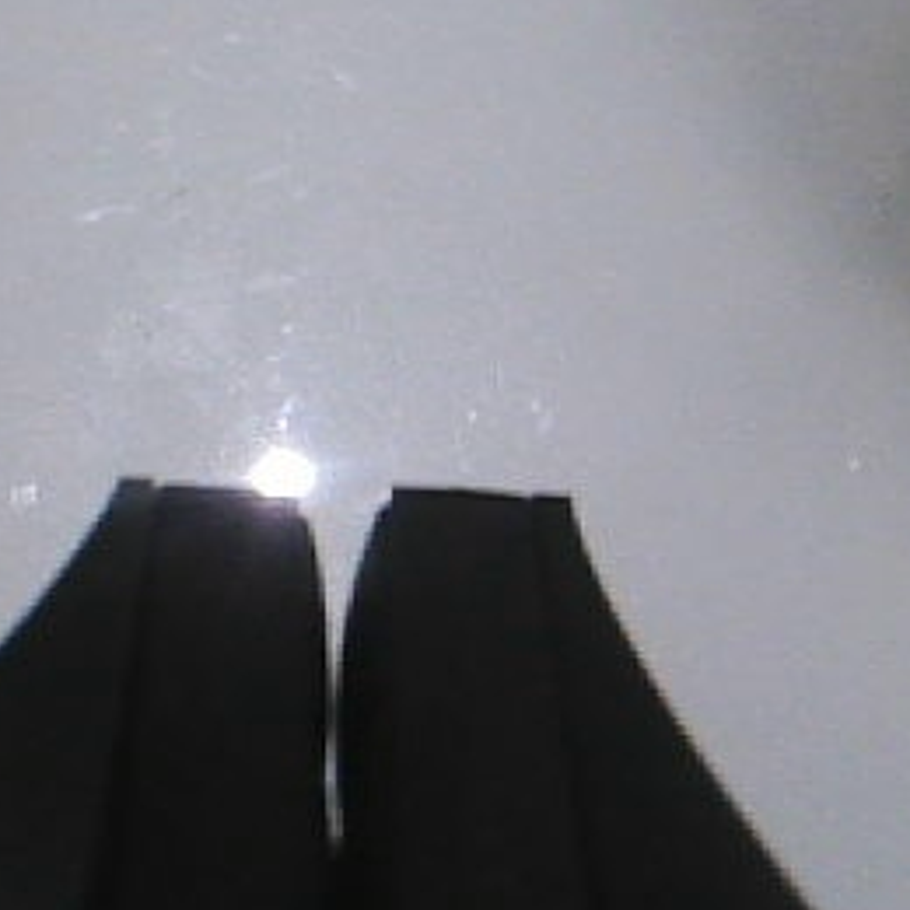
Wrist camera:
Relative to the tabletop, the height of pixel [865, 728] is 0.0 centimetres.
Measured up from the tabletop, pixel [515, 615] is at 25.0 centimetres.
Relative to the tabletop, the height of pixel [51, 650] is 25.8 centimetres.
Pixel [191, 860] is 26.3 centimetres above the tabletop.
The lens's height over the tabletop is 34.3 centimetres.
